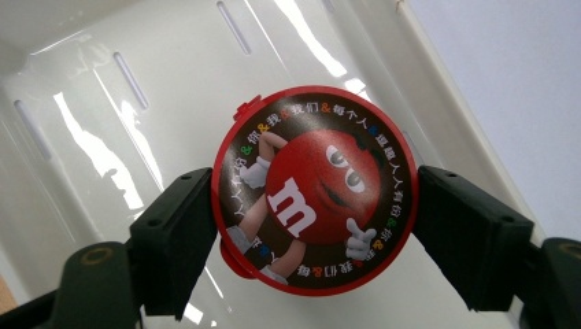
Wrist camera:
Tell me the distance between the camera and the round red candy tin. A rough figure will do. 82 millimetres.
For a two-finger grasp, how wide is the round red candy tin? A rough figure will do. 57 millimetres.
